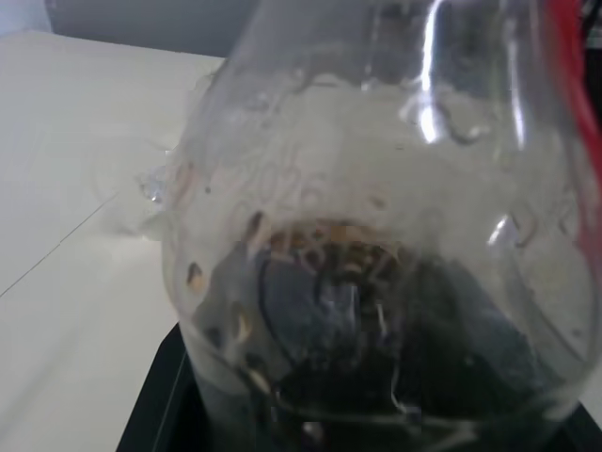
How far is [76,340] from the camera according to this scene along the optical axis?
0.172 meters

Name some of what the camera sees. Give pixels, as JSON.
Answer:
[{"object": "dark drink", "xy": [375, 367]}]

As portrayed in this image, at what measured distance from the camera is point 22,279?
0.655 ft

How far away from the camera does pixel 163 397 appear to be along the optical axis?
0.200ft

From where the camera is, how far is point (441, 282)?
0.422 ft

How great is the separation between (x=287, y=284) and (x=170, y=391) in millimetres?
51

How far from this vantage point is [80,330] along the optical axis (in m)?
0.176

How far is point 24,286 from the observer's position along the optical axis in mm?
195

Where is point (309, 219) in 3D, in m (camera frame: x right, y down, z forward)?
(0.004, -0.004, 0.159)

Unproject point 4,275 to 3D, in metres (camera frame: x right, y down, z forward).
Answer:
(-0.162, 0.026, 0.200)

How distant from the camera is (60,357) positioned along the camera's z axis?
0.539ft

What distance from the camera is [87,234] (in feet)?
0.754
